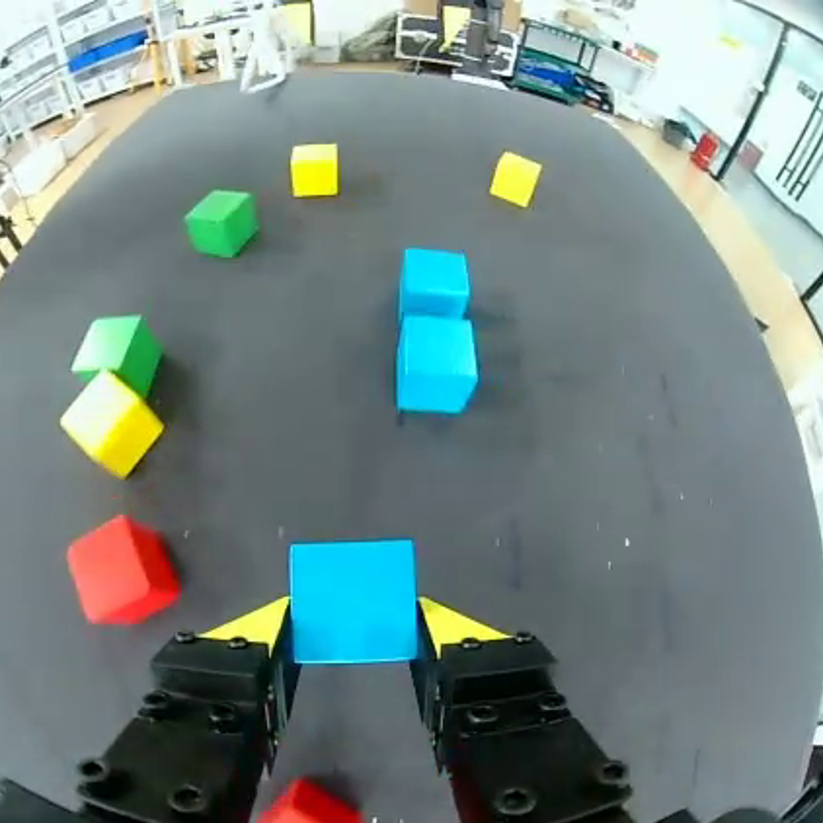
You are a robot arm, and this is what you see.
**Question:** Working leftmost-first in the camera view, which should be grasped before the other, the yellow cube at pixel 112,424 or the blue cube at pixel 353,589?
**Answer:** the yellow cube

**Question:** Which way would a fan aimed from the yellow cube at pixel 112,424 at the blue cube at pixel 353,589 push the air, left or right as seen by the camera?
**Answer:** right

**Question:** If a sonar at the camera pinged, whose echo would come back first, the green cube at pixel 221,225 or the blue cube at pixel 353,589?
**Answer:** the blue cube

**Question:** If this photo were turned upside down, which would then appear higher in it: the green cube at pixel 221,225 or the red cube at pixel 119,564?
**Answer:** the red cube

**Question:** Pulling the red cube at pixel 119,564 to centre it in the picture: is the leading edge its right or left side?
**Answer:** right

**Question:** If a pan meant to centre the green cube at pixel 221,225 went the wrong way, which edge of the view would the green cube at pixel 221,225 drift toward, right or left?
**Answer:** left

